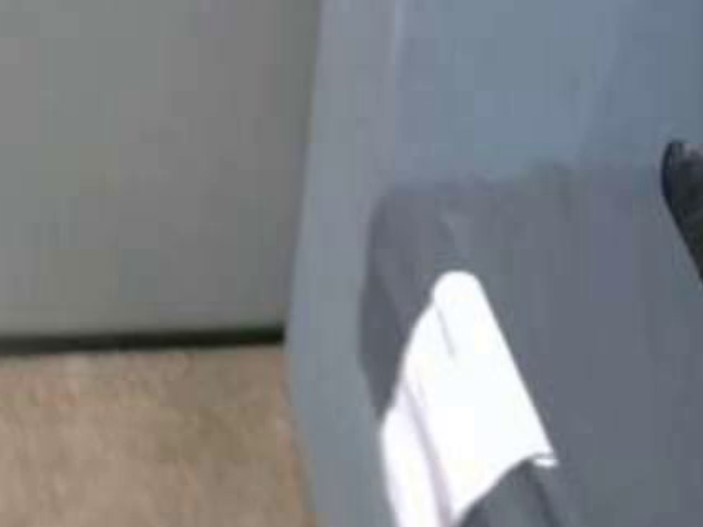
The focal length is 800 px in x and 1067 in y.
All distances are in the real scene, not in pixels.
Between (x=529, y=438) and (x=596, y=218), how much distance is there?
0.130m

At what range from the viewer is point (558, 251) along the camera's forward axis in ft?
1.250

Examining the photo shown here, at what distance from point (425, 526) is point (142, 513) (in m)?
0.350

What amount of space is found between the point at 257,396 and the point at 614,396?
0.466 meters

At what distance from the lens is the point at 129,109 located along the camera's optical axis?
59.0 centimetres

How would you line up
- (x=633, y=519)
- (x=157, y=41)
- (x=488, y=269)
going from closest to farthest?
(x=633, y=519) → (x=488, y=269) → (x=157, y=41)

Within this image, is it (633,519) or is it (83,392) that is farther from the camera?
(83,392)

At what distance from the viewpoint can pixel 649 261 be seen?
0.377 metres

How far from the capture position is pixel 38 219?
0.627 meters

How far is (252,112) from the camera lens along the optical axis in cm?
61.4

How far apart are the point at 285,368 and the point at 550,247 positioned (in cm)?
39.7

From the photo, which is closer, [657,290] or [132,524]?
[657,290]

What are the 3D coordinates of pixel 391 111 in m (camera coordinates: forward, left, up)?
(0.468, -0.022, 0.067)

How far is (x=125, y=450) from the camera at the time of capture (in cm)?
67.1

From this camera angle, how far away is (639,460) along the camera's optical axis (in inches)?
11.61

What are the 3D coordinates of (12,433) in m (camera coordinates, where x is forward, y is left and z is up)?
(0.656, 0.286, -0.109)

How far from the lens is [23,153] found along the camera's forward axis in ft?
1.943

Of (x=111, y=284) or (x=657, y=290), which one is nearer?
(x=657, y=290)

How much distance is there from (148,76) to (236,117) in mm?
73

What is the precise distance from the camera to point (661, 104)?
0.513 m

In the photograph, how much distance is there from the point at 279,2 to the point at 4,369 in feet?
1.190

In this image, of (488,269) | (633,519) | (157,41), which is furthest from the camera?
(157,41)

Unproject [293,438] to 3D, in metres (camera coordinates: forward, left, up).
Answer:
(0.714, 0.052, -0.114)
